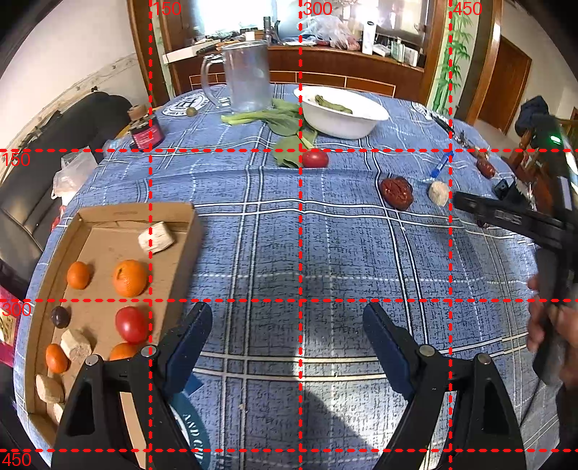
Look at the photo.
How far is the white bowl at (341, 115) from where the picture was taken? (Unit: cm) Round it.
26 cm

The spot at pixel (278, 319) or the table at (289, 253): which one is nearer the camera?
the spot at pixel (278, 319)

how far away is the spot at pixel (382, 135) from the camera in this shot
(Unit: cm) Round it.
32 cm

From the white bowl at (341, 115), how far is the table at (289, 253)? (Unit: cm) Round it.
20 cm

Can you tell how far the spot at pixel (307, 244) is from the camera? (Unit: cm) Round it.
20 cm

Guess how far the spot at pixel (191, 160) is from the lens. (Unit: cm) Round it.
29 cm

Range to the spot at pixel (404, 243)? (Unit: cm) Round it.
21 cm

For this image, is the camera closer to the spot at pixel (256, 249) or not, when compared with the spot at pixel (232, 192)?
yes

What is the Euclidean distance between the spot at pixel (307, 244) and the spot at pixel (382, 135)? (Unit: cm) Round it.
26 cm

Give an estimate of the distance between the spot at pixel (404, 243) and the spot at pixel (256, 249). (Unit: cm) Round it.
15 cm

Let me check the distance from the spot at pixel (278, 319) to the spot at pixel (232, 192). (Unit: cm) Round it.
16 cm

